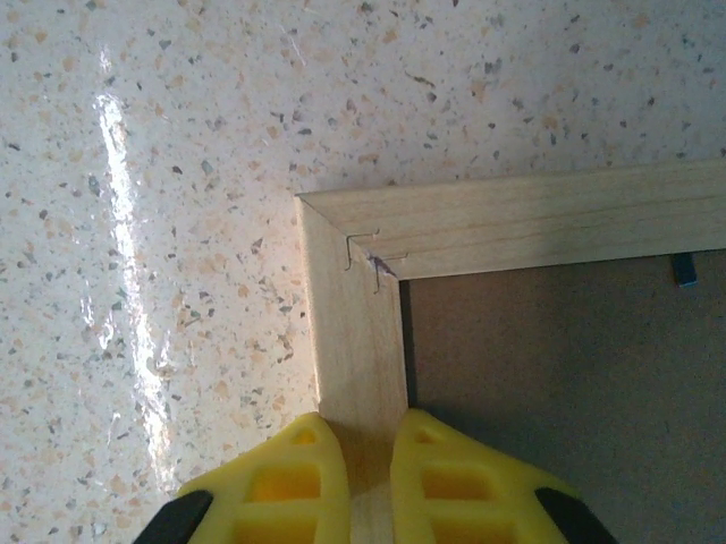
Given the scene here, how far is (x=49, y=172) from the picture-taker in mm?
104

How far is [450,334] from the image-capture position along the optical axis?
0.323ft

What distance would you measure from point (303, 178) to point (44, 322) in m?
0.073

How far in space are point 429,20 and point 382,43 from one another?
0.48 inches

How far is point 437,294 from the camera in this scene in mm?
97

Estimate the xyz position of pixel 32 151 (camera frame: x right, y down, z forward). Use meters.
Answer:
(-0.078, -0.029, 0.103)

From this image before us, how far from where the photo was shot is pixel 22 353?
0.357 feet

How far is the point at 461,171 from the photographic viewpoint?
0.357 ft

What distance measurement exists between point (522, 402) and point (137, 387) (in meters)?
0.094

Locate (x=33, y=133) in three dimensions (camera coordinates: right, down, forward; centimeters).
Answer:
(-7.7, -3.3, 10.2)

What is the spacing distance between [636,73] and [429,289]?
0.247 feet

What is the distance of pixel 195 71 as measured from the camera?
0.336ft

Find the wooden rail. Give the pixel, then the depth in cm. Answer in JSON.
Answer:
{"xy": [352, 329], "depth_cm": 9.3}

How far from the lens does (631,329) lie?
0.100m

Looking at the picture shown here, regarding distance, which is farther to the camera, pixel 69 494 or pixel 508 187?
pixel 69 494

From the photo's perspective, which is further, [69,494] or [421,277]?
[69,494]

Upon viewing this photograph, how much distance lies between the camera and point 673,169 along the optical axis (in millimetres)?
92
